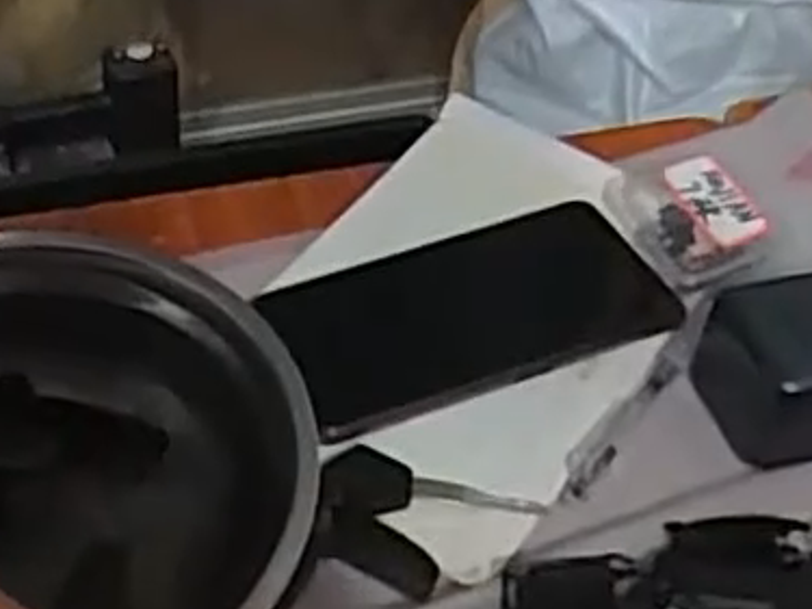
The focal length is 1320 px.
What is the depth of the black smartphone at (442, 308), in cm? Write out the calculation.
Edge pixels: (296, 368), (639, 254)
True size parallel to the image plane ~ 15.1 cm
Size in pixels = sqrt((639 - 296)**2 + (368 - 254)**2) = 361 px
Distance = focal length * true size / size in pixels = 1320 * 15.1 / 361 = 55.2 cm
